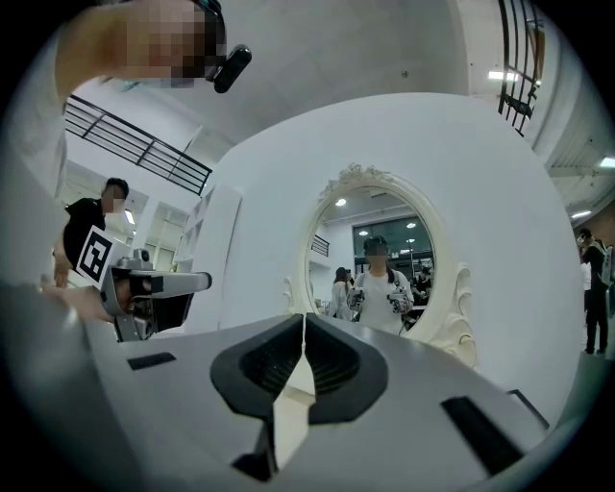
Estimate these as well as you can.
Quick one: depth of the surface at (194, 178)? Answer in a sentence. -> The camera sees the surface at (194, 178) at a depth of 2.82 m.
The surface at (375, 210) and the surface at (205, 248): how much farther off is the second one? Answer in a sentence. -> The depth of the surface at (205, 248) minus the depth of the surface at (375, 210) comes out to 0.40 m.
Which one is less deep in the scene, the surface at (244, 121) or the surface at (179, 205)? Answer in a sentence. -> Out of the surface at (244, 121) and the surface at (179, 205), closest to the camera is the surface at (179, 205).
